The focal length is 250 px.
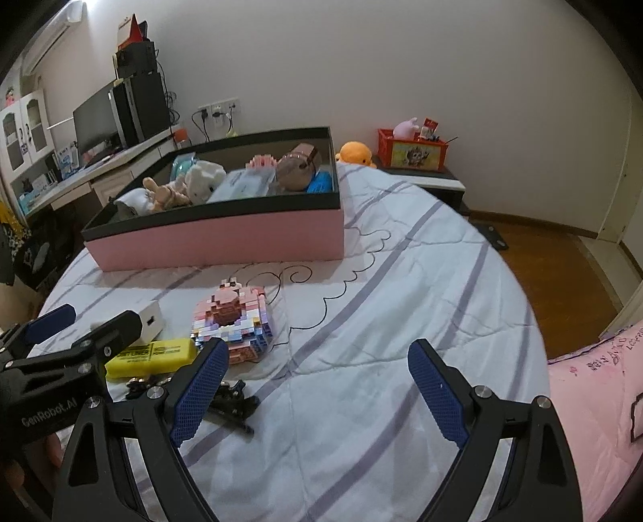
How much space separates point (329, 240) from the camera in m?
0.184

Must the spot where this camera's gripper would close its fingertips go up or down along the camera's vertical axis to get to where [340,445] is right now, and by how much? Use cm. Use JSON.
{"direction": "down", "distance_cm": 4.7}

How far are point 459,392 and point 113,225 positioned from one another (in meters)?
0.274

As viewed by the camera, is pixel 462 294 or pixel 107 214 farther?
pixel 107 214

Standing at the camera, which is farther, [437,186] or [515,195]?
[515,195]

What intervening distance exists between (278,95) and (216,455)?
4.472 ft

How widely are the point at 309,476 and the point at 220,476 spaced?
4.6cm

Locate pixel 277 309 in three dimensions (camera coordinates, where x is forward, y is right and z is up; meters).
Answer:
(0.164, -0.026, -0.023)

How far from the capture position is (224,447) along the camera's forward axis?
10.1cm

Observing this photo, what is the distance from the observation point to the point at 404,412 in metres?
0.109

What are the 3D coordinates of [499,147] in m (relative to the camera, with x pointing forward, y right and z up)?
(1.079, 1.144, 0.798)

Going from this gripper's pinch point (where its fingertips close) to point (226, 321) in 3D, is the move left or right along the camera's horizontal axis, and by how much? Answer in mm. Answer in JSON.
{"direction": "left", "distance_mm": 56}

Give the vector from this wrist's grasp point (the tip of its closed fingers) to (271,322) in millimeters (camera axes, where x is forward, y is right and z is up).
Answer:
(28, -31, 6)

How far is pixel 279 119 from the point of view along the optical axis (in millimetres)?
1102

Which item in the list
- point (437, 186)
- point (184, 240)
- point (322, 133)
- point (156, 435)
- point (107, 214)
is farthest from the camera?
point (437, 186)

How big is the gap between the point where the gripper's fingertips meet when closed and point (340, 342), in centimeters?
2.0

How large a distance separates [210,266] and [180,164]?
0.188 meters

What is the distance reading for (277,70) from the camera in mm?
908

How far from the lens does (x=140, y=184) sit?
270 mm

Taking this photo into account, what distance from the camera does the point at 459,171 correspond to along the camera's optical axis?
4.077 ft

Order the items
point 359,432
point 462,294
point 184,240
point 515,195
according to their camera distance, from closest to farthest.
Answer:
point 359,432, point 462,294, point 184,240, point 515,195

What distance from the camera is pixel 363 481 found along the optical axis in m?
0.085

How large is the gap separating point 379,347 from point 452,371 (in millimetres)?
61

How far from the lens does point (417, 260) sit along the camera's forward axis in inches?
7.35

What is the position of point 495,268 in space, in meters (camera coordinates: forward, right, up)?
(0.175, 0.157, 0.006)

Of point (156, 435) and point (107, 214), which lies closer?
point (156, 435)

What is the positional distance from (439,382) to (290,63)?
135.6 cm
